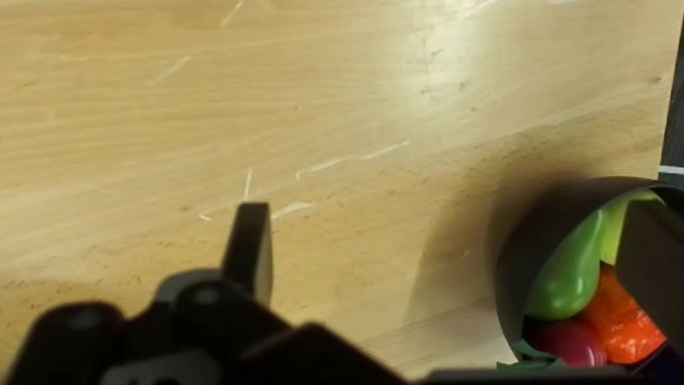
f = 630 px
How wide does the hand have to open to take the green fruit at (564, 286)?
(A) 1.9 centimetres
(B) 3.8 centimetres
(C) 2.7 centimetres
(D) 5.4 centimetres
(B)
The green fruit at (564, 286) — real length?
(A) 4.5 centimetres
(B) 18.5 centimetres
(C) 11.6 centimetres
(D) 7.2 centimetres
(D)
